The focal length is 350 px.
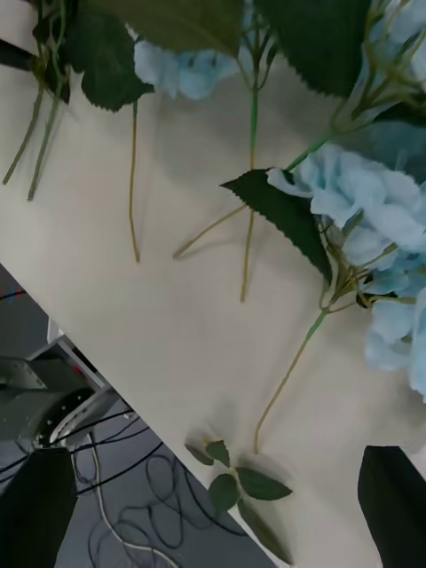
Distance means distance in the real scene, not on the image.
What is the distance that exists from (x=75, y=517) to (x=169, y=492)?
81.2cm

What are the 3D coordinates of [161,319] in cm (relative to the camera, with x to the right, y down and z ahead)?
(-5.2, 3.8, 38.9)

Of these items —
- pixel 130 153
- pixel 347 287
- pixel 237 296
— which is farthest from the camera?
pixel 130 153

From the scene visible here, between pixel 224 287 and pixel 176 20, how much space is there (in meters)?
0.212

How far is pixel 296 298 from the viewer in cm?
30.2

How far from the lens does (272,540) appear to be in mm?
345

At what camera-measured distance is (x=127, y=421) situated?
1.562 meters

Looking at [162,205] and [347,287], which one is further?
[162,205]

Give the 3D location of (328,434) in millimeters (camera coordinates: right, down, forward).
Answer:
(105, 130, 302)

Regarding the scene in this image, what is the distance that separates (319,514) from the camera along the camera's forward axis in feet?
1.038

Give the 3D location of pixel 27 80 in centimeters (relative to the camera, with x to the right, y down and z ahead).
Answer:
(-24.1, -27.4, 46.1)

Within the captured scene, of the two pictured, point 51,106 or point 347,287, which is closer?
point 347,287

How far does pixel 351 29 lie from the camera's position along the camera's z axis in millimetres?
167

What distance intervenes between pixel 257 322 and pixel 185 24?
0.775 feet

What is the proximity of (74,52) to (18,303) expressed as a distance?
191.8 cm

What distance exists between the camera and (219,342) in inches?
13.84

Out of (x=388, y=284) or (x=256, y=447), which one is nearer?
(x=388, y=284)

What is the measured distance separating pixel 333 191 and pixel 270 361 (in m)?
0.176

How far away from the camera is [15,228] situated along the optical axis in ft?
1.719

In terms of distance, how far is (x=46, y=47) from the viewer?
16.00 inches

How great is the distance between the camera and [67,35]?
37.3 cm

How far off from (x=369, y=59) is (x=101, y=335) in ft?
1.295

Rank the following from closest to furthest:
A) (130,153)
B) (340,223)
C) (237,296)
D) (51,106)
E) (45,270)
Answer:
(340,223) → (237,296) → (130,153) → (51,106) → (45,270)
